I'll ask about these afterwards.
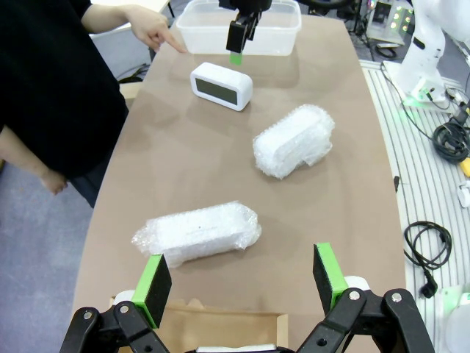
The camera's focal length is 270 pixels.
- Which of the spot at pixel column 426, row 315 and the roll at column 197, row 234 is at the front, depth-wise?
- the roll at column 197, row 234
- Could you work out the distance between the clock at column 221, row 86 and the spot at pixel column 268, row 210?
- about 277 millimetres
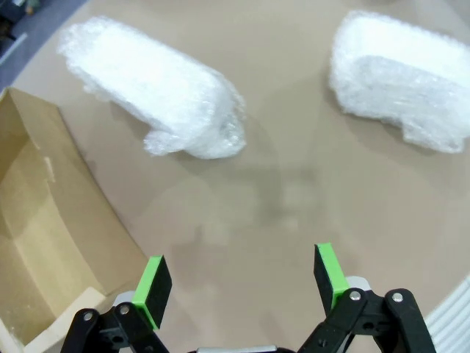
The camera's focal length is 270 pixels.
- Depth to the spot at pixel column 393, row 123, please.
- about 217 millimetres
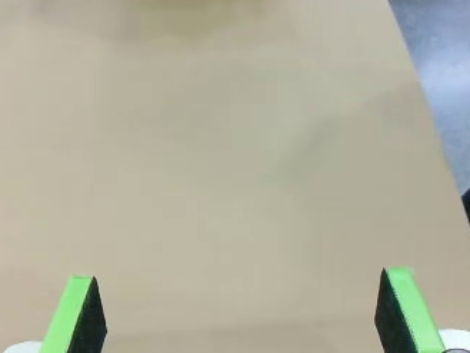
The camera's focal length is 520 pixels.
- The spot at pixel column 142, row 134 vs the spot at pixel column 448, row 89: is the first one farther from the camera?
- no
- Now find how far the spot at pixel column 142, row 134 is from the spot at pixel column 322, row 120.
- about 209 millimetres
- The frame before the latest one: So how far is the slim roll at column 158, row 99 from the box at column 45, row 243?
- about 248 millimetres
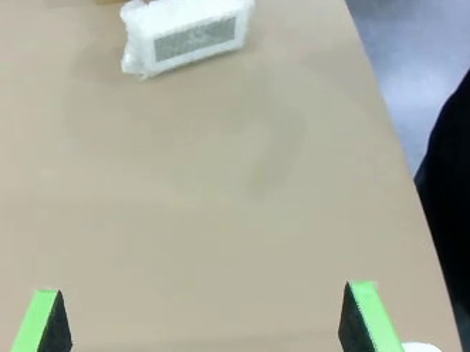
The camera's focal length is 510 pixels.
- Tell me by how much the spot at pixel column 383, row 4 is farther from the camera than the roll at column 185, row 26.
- about 1529 millimetres
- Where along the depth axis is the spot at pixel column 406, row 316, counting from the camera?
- about 498 millimetres
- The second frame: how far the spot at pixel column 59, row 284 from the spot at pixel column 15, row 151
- about 188 millimetres
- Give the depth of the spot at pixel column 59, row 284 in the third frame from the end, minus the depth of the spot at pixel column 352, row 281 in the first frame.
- 151 millimetres
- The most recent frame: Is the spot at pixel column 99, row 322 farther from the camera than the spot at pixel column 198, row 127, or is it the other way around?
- the spot at pixel column 198, row 127
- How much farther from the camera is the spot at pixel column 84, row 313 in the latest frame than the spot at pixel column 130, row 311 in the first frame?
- 392 millimetres
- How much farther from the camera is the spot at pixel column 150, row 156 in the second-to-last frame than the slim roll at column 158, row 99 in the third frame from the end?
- 405 millimetres
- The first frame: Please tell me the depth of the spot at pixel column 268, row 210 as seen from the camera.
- about 468 millimetres
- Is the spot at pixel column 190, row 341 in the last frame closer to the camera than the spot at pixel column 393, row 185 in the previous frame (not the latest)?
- yes
